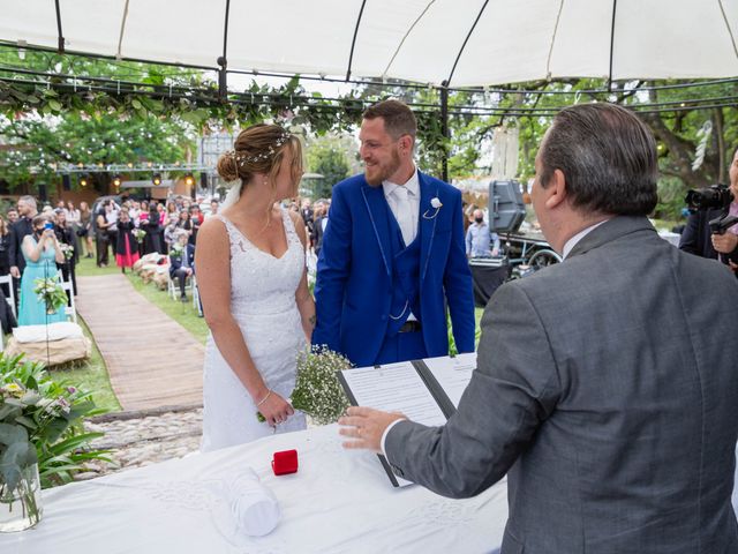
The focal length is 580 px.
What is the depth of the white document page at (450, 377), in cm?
181.1
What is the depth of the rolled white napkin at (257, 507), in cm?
143.8
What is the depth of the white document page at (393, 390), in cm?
164.2
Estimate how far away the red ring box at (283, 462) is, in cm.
174.4
